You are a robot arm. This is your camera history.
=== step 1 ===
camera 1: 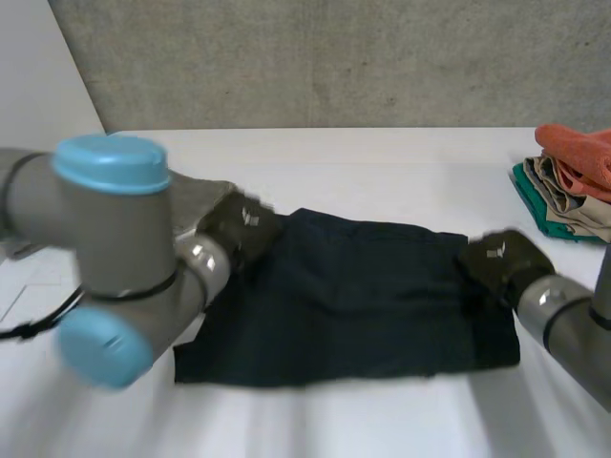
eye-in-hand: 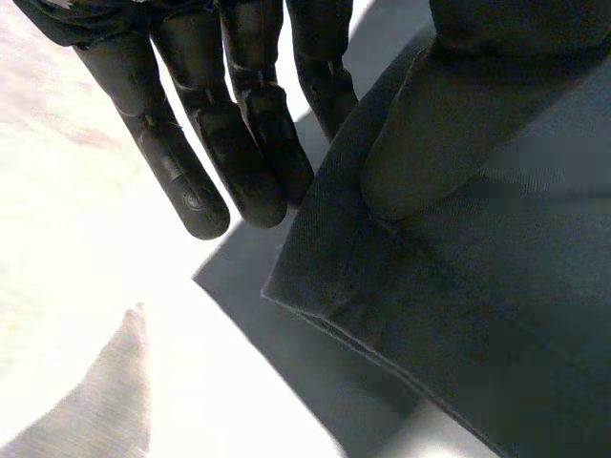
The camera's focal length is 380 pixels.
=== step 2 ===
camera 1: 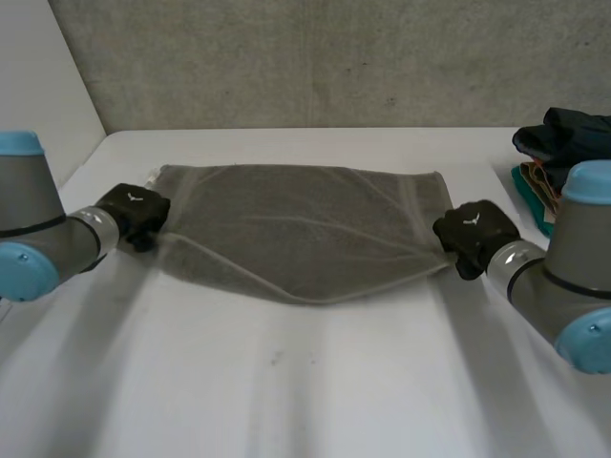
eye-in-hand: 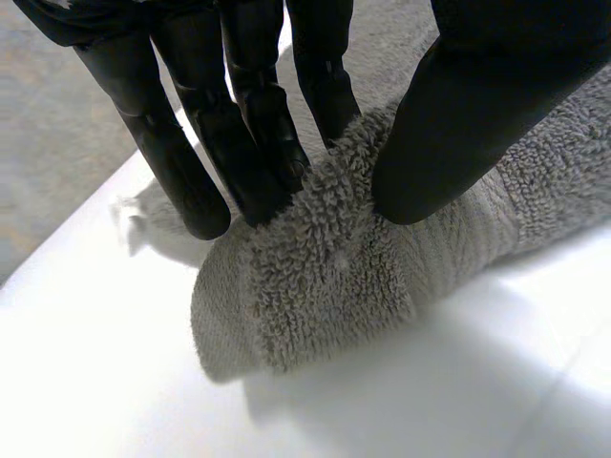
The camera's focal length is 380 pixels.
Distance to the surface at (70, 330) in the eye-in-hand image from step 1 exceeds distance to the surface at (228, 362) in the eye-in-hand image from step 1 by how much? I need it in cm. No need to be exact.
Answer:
about 24 cm
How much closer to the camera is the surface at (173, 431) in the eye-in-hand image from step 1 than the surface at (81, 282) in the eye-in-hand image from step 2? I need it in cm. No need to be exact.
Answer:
5 cm
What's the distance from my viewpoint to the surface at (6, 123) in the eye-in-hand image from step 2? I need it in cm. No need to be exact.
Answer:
about 44 cm
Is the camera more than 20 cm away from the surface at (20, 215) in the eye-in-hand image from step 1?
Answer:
yep
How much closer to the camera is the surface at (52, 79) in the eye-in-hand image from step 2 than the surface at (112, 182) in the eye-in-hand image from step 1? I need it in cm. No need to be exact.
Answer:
18 cm
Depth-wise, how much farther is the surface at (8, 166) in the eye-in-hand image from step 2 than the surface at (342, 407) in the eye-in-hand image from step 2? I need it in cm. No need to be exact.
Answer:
about 30 cm
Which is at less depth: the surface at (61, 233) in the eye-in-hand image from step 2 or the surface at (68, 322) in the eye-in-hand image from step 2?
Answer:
the surface at (68, 322) in the eye-in-hand image from step 2
